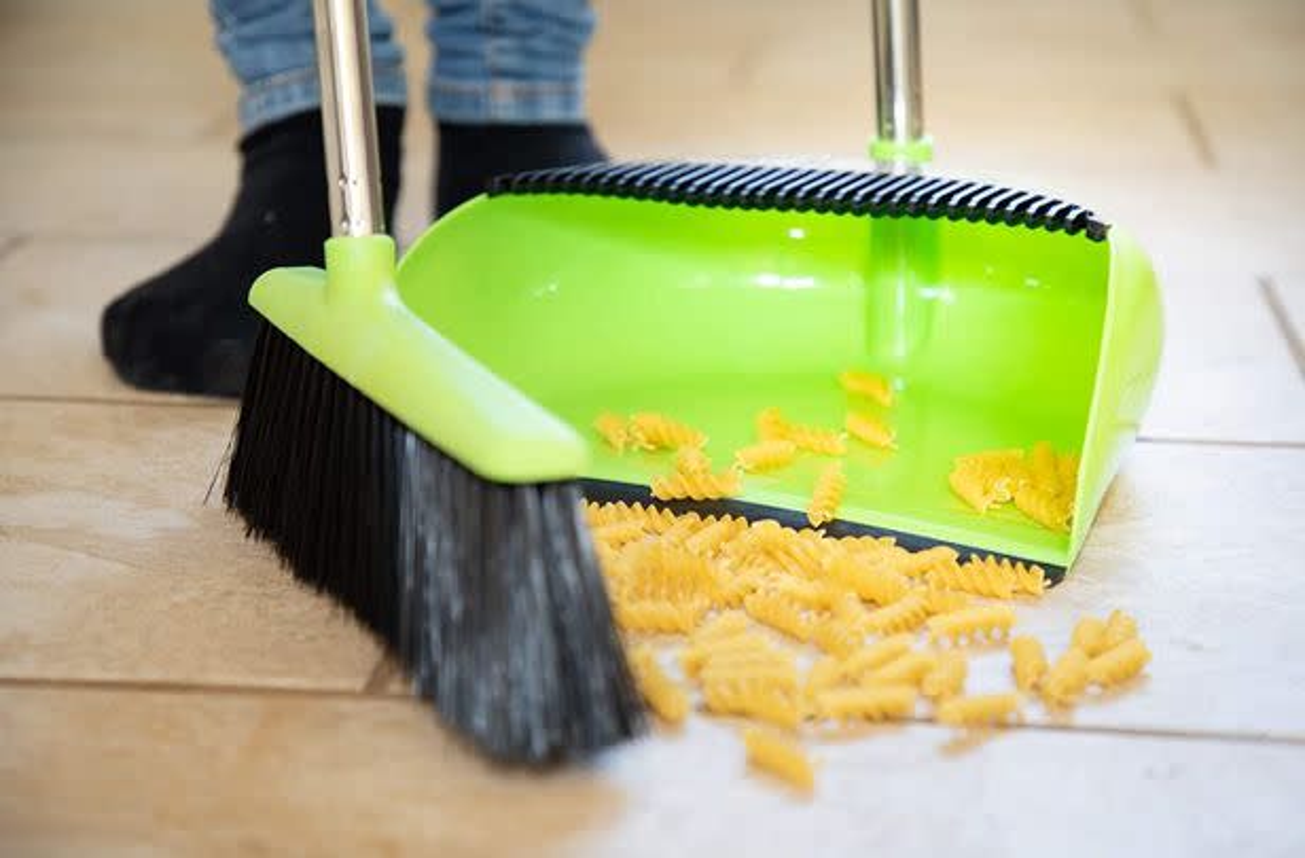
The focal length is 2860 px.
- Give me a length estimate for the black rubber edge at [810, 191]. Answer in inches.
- Approximately 10.0 inches
